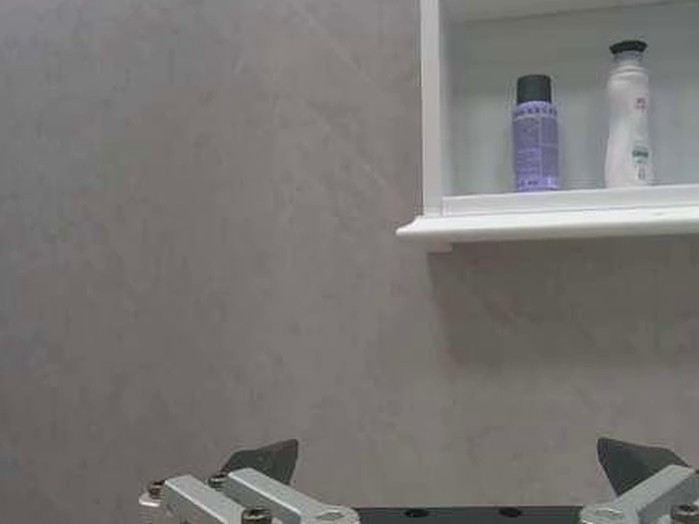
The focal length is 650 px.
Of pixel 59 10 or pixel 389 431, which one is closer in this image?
pixel 389 431

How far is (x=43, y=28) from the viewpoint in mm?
880

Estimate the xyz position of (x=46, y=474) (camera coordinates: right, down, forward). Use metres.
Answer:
(-0.386, 0.273, 0.836)

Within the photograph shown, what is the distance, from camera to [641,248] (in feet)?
2.035

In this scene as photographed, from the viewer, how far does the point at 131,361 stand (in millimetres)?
807

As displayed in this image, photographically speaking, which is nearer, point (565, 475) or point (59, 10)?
point (565, 475)

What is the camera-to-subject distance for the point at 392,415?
2.279ft

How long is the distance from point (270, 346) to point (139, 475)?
23.9cm

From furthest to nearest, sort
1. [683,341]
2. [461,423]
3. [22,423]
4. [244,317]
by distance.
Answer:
[22,423], [244,317], [461,423], [683,341]

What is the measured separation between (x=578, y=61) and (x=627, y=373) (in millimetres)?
326

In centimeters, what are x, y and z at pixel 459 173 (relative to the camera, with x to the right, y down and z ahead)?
(11.9, -9.4, 68.3)

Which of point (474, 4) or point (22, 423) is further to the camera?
point (22, 423)

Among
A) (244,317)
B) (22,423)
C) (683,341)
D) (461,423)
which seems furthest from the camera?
(22,423)

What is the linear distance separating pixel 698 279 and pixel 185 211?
58.2 centimetres

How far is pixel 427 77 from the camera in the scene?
60.8 centimetres

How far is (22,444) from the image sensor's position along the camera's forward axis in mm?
850

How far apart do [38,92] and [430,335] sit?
60.2 centimetres

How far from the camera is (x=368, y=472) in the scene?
69.9 centimetres

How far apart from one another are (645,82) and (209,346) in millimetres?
554

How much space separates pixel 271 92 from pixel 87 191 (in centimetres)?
27.4

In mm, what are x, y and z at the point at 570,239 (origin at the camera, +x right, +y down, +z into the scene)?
(230, -24, 644)

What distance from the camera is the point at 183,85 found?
0.809 m

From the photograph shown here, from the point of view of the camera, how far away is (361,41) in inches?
29.07
